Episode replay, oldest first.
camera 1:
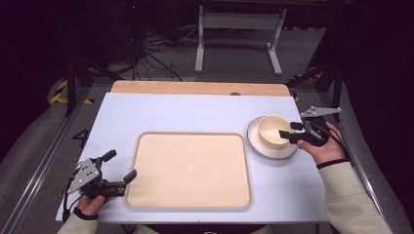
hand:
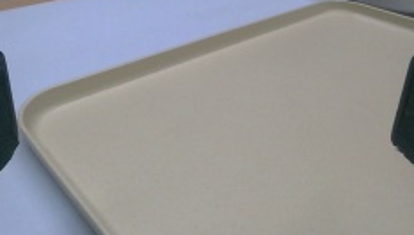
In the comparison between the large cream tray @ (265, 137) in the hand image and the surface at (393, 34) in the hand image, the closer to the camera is the large cream tray @ (265, 137) in the hand image.
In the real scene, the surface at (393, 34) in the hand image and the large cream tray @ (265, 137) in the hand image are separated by 0.24 meters, point to point.
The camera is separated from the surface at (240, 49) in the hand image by 0.34 meters.
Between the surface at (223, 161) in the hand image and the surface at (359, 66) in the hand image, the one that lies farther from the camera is the surface at (359, 66) in the hand image.
